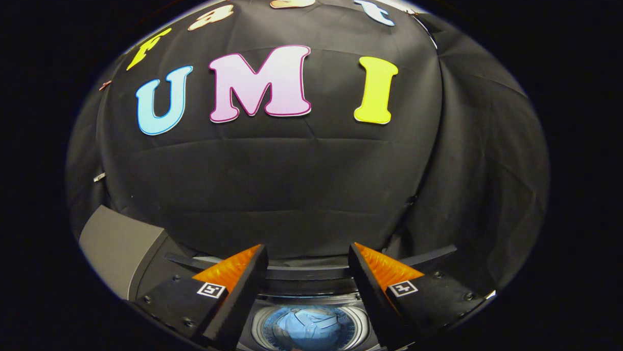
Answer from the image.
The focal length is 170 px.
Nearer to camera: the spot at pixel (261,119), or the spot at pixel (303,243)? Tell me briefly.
The closer one is the spot at pixel (261,119).
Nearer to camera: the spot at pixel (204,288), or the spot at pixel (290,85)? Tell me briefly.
The closer one is the spot at pixel (204,288).
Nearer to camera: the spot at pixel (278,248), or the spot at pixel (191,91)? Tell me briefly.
The closer one is the spot at pixel (191,91).
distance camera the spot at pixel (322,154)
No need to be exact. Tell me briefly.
It's roughly 60 centimeters from the lens.
